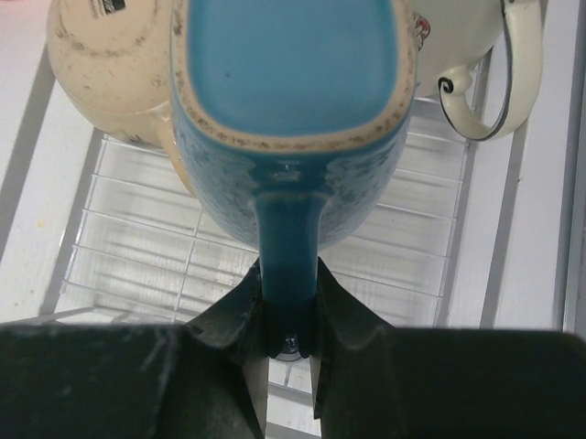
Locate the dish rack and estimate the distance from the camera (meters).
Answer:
[138,230], 0.292 meters

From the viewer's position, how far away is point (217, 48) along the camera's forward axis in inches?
2.77

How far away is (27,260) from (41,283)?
0.078 feet

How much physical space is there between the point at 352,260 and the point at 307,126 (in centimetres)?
21.6

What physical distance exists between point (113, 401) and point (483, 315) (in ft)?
0.950

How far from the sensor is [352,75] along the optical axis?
2.79 inches

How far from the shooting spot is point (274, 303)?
100mm

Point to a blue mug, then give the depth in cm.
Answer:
(293, 91), 7.0 cm

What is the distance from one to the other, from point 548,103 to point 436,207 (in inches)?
4.84

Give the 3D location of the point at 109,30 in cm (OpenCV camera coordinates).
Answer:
(-8.6, -8.9, 16.5)

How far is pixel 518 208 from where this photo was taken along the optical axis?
273 mm

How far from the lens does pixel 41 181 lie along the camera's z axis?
0.302 metres

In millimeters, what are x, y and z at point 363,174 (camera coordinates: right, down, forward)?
(16, -11, 83)

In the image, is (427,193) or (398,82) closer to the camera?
(398,82)

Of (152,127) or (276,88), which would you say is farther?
(152,127)

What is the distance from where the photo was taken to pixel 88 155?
302 mm

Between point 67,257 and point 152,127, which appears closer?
point 152,127

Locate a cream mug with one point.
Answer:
(485, 55)

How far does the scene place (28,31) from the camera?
319 mm

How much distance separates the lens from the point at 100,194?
29.8 cm
